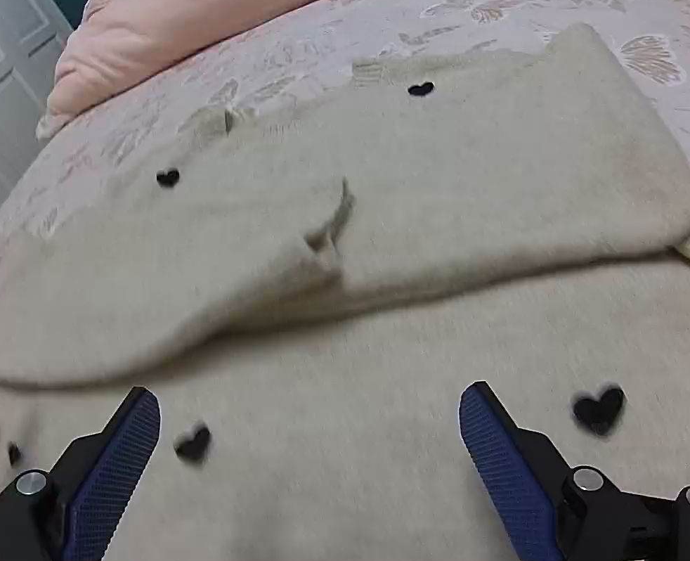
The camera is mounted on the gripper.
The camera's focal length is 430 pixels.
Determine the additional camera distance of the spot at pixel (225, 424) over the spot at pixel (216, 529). 0.030 metres
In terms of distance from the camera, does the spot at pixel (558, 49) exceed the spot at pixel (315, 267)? yep
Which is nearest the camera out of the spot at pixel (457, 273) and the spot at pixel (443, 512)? the spot at pixel (443, 512)
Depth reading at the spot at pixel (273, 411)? 0.172 metres
